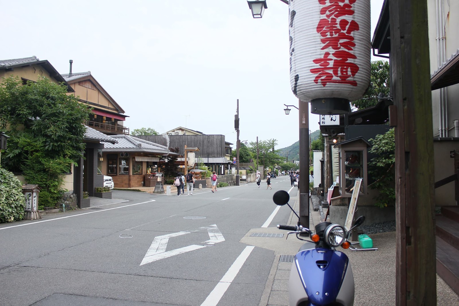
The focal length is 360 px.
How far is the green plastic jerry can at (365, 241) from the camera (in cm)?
731.6
